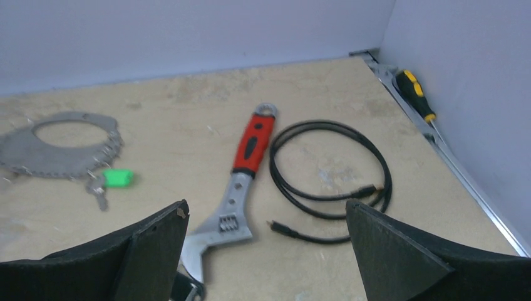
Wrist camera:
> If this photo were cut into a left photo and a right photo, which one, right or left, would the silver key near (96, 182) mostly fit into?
left
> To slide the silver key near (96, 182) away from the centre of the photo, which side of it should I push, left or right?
right
